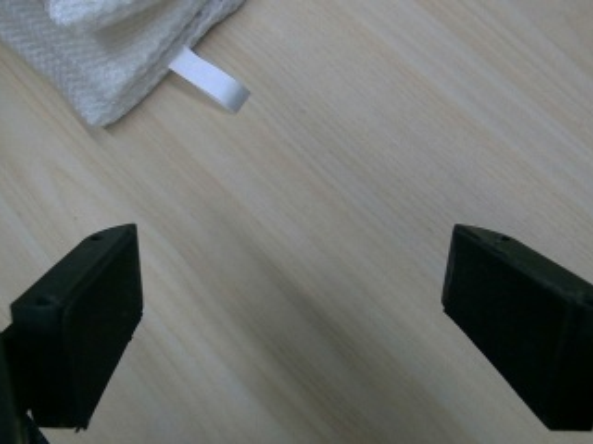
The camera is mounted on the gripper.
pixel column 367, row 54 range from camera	15.7cm
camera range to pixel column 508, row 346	8.4cm
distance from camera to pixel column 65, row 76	15.6cm
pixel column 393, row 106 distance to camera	15.4cm
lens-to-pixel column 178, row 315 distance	14.3cm
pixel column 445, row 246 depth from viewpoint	14.7cm
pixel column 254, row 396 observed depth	14.0cm
